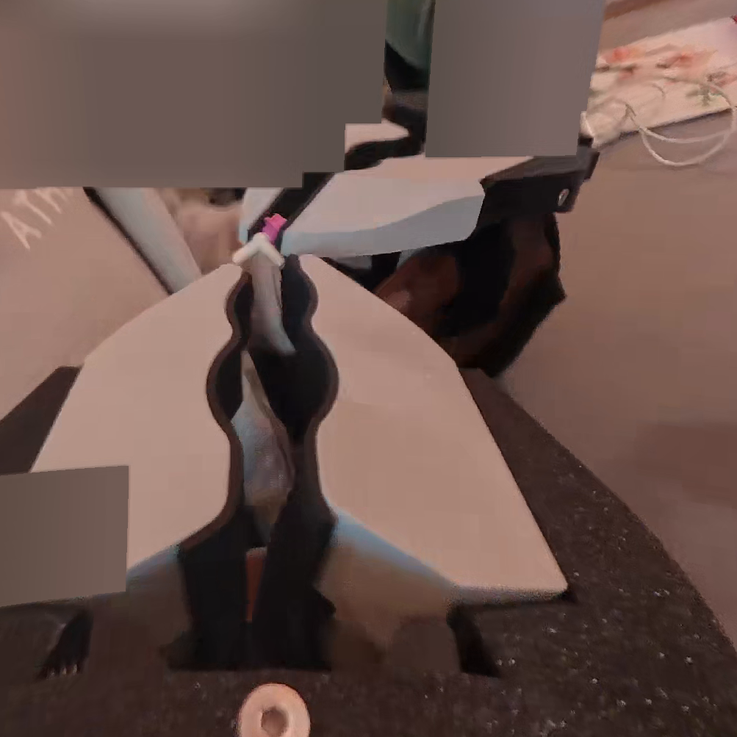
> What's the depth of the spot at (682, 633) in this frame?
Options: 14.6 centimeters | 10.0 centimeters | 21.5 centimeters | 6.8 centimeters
6.8 centimeters
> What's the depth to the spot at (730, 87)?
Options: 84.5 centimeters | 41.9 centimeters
41.9 centimeters
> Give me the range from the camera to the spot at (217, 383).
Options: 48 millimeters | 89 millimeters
89 millimeters
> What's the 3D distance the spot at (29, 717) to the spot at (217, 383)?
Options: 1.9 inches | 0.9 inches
1.9 inches
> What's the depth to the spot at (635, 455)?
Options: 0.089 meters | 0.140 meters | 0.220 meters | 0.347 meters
0.220 meters
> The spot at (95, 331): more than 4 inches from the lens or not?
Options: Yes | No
Yes
